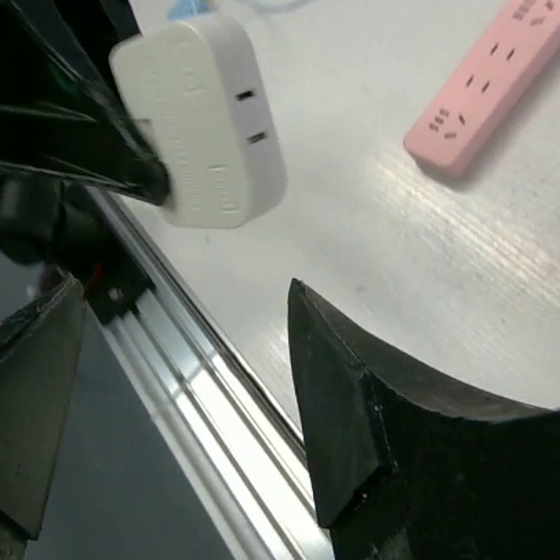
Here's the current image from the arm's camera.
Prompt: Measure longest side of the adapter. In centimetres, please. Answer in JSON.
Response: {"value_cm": 6.4}

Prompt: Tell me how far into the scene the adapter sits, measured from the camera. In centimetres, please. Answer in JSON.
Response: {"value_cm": 16.1}

